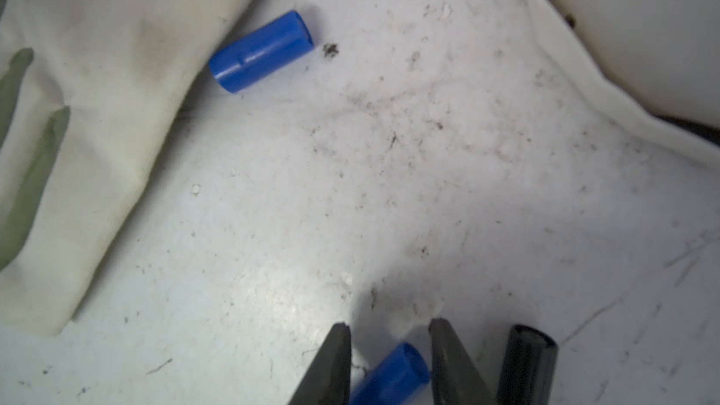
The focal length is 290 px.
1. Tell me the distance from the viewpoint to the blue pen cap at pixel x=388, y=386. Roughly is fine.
90 mm
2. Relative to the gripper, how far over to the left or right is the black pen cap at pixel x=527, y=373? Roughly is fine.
right 41 mm
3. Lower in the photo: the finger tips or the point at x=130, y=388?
the point at x=130, y=388
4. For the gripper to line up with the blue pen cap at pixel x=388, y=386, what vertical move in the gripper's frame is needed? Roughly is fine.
down 9 mm
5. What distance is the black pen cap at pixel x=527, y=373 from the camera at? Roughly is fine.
82 mm
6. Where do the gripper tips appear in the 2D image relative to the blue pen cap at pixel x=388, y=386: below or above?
above
